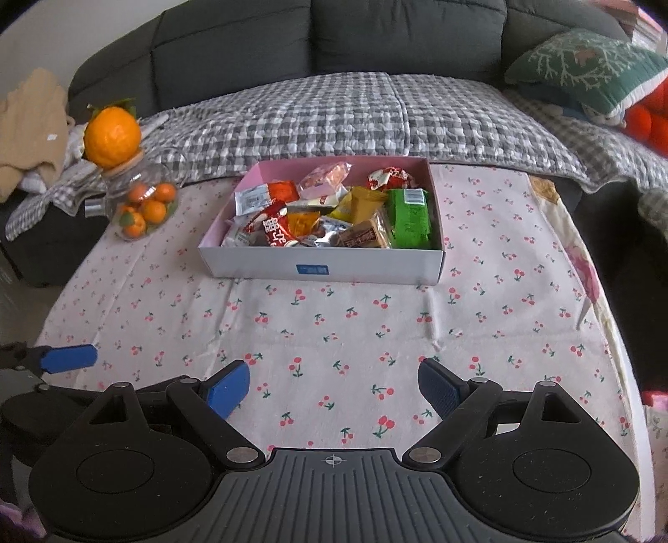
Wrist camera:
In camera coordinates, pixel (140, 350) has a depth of 29 centimeters.
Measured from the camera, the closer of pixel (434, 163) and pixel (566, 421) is pixel (566, 421).
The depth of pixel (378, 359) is 25 centimeters.
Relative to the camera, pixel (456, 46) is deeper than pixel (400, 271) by 33 centimeters.
